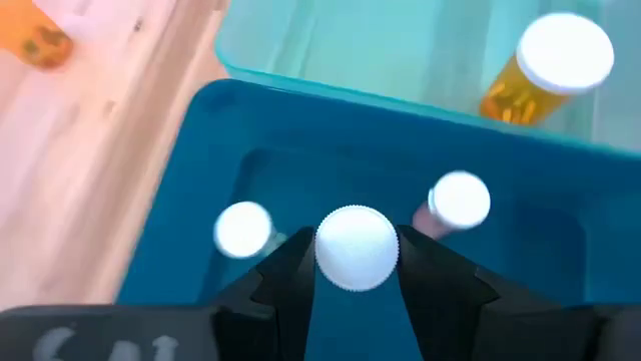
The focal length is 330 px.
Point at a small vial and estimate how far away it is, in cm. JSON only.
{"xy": [455, 209], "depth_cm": 14.7}
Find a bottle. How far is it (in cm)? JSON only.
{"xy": [34, 39], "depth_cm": 23.6}
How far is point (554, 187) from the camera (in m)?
0.193
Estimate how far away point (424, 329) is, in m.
0.082
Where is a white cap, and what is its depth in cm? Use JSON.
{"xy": [357, 241], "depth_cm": 9.3}
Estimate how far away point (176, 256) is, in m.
0.177
